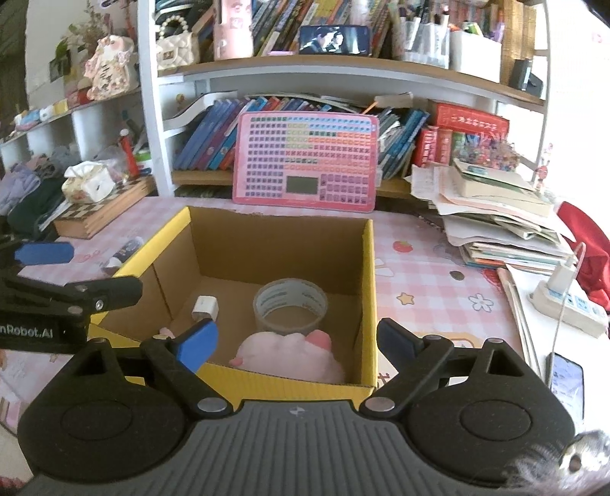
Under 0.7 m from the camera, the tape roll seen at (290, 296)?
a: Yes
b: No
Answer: a
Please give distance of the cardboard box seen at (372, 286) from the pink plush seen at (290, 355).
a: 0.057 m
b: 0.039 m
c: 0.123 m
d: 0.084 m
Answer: d
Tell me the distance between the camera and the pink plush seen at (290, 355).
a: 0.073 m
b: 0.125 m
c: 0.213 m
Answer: c
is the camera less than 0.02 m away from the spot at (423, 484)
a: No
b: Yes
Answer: a
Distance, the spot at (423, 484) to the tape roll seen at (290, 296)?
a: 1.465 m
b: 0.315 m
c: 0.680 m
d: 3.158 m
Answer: b
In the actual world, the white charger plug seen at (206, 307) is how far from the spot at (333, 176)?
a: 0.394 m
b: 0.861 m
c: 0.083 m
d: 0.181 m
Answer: a
